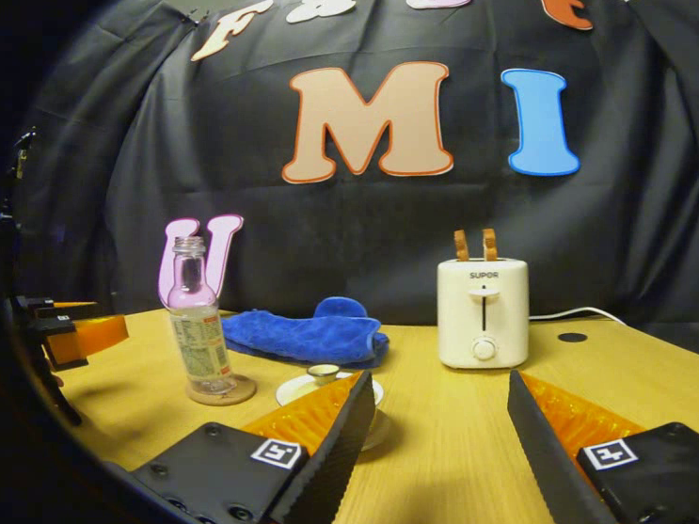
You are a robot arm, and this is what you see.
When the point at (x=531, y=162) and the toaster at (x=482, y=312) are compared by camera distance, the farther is the point at (x=531, y=162).
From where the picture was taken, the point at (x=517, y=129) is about 556 mm away.
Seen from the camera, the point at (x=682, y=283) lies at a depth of 376 mm.
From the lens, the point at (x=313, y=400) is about 122 mm away.
